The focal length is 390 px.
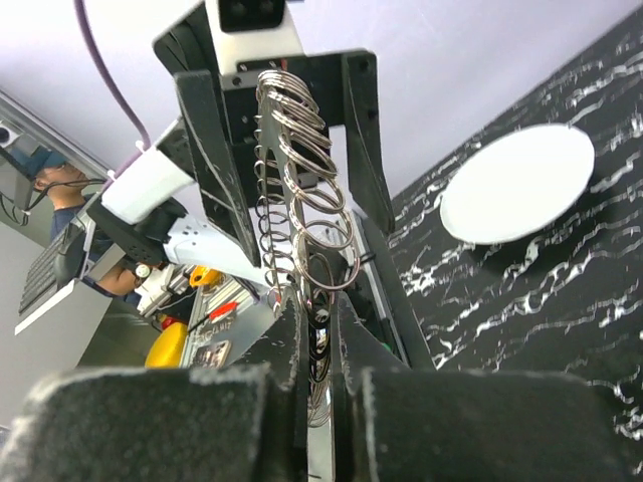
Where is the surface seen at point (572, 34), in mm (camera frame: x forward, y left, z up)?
(704, -447, 382)

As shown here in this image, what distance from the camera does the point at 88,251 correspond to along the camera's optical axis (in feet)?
2.226

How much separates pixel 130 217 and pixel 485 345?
18.56 inches

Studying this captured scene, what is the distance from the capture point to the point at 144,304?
4.722 ft

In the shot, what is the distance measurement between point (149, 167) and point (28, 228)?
251.4 cm

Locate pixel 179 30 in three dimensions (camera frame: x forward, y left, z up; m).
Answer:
(0.293, 0.110, 0.162)

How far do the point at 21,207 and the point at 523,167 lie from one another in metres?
0.914

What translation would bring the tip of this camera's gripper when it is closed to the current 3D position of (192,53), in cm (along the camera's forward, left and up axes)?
(14.9, 10.0, 16.6)

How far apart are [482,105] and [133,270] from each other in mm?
1266

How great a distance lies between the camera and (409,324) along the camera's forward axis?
560 mm

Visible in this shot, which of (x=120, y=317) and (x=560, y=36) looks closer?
(x=560, y=36)

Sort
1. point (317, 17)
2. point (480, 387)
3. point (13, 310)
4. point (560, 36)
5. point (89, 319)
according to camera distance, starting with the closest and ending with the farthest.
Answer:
1. point (480, 387)
2. point (317, 17)
3. point (560, 36)
4. point (13, 310)
5. point (89, 319)

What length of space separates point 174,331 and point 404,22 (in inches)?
89.41

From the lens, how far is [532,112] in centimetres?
65.2

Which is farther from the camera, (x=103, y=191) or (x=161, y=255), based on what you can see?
(x=161, y=255)

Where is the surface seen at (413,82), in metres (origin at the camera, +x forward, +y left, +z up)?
(0.733, -0.165, 0.304)

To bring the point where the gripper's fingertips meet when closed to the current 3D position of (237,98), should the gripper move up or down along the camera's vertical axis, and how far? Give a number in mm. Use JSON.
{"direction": "up", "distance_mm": 112}

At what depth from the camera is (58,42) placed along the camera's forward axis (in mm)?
628

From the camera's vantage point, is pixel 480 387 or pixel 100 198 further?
pixel 100 198

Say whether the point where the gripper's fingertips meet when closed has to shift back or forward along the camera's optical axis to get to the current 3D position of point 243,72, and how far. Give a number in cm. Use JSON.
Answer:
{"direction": "forward", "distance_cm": 10.0}

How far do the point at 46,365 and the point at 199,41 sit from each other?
2.345 m

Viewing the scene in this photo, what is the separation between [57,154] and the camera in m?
0.738

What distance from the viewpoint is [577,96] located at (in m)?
0.604

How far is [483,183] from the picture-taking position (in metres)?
0.596

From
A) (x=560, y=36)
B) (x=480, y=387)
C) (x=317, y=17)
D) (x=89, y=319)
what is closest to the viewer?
(x=480, y=387)

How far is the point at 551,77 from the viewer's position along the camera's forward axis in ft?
2.223

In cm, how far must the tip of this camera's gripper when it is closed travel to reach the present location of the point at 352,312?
3.5
